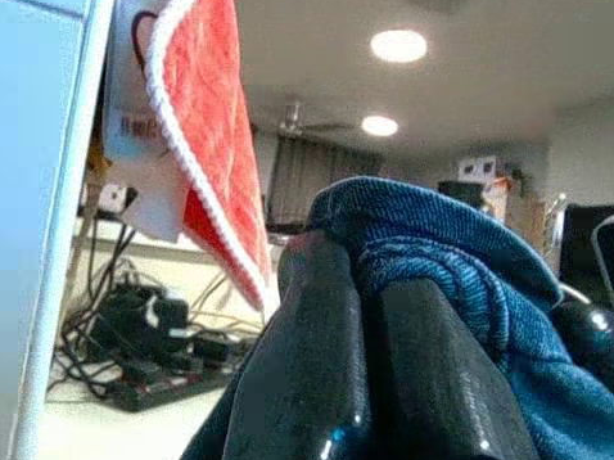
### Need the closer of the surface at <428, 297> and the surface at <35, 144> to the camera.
surface at <428, 297>

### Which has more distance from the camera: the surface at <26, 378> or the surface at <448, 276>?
surface at <26, 378>

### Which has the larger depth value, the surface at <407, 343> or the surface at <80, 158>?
surface at <80, 158>

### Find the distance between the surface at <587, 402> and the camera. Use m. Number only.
0.091

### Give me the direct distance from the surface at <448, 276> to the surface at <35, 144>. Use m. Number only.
0.241

